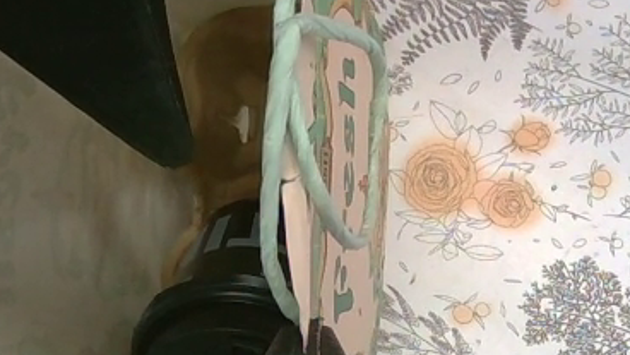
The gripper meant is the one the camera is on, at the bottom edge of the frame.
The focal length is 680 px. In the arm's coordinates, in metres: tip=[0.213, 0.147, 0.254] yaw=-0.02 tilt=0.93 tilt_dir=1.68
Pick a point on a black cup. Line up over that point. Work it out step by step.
Black cup: at (204, 335)
Spot straight below the gripper: (382, 306)
Error right in the image ≈ -0.059 m
Error up in the image ≈ -0.007 m
Image right, in the arm's axes = (cos(yaw), sin(yaw)) = (cos(-0.02), sin(-0.02)) = (1.000, -0.020)
Image up, in the arm's axes = (-sin(yaw), cos(yaw)) = (0.020, 1.000)
Move = error right × image right + error up × image up = -0.059 × (1.000, -0.020) + (-0.007) × (0.020, 1.000) = (-0.059, -0.006) m
New position = tip + move = (0.213, 0.147) + (-0.059, -0.006) = (0.154, 0.141) m
Distance to move = √((-0.059)² + (-0.006)²) = 0.059 m
Lined up already (within 0.02 m)? 0.059 ≥ 0.02, so no
